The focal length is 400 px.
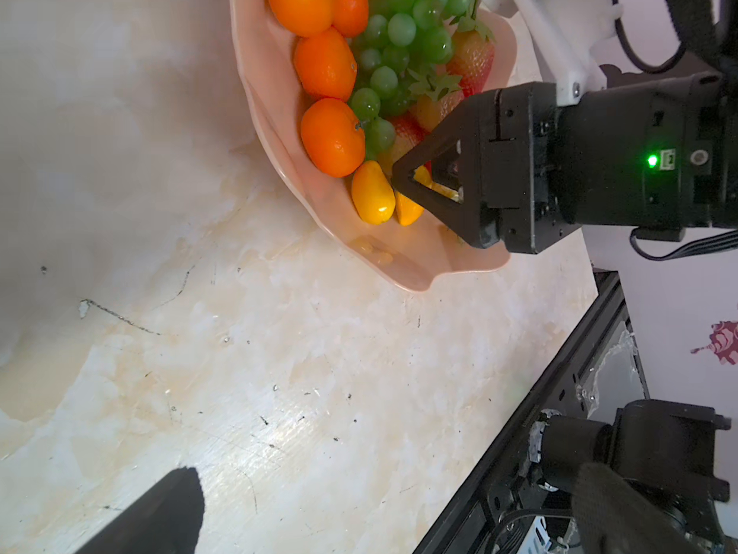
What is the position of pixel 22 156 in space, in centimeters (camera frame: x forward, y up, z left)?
(17.0, 4.7, 14.4)

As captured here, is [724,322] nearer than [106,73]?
No

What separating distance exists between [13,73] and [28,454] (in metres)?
0.147

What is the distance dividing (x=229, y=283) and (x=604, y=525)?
0.193 meters

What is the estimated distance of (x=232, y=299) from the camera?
0.726ft

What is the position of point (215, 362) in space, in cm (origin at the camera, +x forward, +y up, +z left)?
(21.3, -4.2, 8.0)

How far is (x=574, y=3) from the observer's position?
0.545 feet

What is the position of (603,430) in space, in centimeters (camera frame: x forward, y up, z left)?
(35.9, -13.0, -21.4)

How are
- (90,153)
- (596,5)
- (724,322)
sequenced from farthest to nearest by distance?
(724,322), (90,153), (596,5)

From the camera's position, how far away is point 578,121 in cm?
16.8

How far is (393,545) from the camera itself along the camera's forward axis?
28.0cm

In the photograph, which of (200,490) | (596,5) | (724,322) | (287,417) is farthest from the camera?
(724,322)

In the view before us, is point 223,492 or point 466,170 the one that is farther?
point 223,492

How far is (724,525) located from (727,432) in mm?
68

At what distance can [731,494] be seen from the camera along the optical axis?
0.265 meters

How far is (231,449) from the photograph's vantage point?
0.215m

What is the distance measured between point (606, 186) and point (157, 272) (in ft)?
0.685

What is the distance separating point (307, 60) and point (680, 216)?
0.201 meters

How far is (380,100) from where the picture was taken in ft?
0.869

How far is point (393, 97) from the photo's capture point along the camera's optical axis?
26.6cm

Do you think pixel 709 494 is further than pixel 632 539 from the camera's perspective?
Yes

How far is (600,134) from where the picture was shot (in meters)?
0.161

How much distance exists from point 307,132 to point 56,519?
8.05 inches
